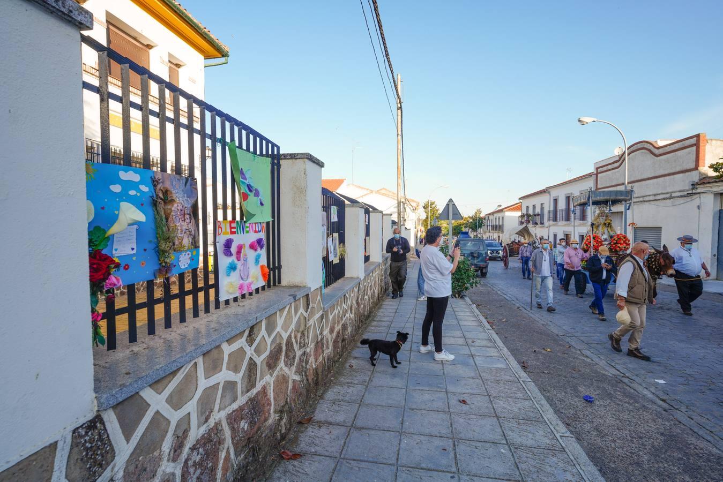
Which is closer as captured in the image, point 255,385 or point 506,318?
point 255,385

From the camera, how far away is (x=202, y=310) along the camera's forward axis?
2.87 meters

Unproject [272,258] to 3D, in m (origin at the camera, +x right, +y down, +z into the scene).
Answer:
(-0.87, 0.17, 3.72)

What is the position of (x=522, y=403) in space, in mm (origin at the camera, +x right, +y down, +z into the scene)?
(1705, 1720, 4051)

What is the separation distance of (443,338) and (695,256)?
7.06 metres

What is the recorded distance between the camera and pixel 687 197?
53.0ft

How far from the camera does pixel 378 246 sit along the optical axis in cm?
1045

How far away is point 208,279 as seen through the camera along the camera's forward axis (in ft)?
8.51

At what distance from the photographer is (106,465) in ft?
4.96

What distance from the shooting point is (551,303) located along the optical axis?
362 inches

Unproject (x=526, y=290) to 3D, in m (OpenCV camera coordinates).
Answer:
(5.63, 1.67, 13.02)

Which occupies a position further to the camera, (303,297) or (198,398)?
(303,297)

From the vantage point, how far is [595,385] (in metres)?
4.75

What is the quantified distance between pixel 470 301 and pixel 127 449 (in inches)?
365

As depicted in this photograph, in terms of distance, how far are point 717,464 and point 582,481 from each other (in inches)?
52.1

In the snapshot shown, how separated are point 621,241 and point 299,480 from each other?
32.8 feet

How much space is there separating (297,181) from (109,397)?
2.67 meters

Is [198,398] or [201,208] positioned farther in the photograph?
[201,208]

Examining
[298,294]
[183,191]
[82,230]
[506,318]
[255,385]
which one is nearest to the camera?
[82,230]

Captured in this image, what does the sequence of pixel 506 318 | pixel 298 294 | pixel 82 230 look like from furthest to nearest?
pixel 506 318, pixel 298 294, pixel 82 230

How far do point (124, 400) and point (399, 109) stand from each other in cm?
1462

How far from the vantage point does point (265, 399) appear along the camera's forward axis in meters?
2.98

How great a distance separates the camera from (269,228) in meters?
3.66
